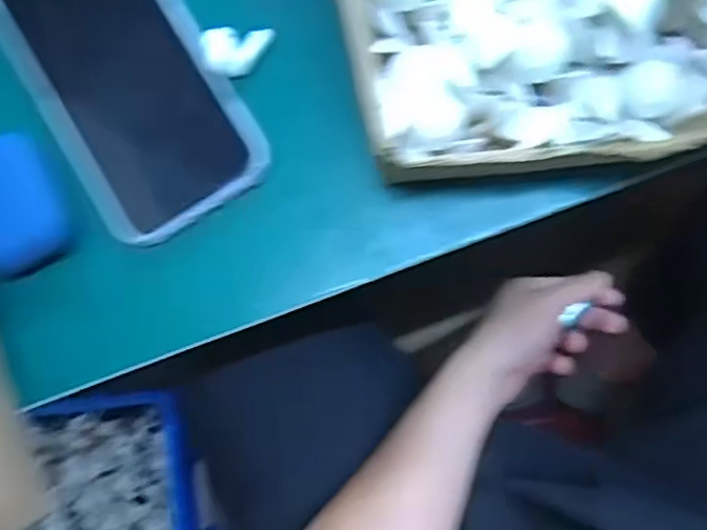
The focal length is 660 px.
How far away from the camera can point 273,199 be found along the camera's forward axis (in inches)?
13.63

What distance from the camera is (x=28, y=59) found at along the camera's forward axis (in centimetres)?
33.8

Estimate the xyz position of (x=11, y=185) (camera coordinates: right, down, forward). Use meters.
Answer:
(-0.169, -0.039, 0.327)

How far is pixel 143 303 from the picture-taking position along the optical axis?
1.135ft

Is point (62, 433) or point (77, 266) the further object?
point (62, 433)

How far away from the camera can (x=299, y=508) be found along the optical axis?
48.7 centimetres

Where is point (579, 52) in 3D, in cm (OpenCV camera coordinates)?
(9.7, -9.2, 28.5)

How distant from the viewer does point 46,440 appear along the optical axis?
901 mm

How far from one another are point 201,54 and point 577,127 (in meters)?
0.185

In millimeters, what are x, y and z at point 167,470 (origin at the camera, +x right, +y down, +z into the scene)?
(-259, 287, 923)

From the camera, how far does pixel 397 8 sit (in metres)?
0.307

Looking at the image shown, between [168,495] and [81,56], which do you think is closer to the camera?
[81,56]

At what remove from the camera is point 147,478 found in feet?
3.066

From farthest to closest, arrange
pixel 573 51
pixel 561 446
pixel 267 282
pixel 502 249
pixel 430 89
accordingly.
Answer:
pixel 502 249
pixel 561 446
pixel 267 282
pixel 430 89
pixel 573 51

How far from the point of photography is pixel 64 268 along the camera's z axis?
0.337 metres

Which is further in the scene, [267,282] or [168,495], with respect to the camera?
[168,495]

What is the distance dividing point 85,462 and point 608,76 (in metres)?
0.899

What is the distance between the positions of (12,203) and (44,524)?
74.4 centimetres

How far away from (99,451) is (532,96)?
0.876 meters

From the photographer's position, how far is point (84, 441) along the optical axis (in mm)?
928

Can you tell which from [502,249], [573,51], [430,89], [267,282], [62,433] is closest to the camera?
[573,51]

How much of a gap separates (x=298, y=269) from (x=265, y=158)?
0.060 m
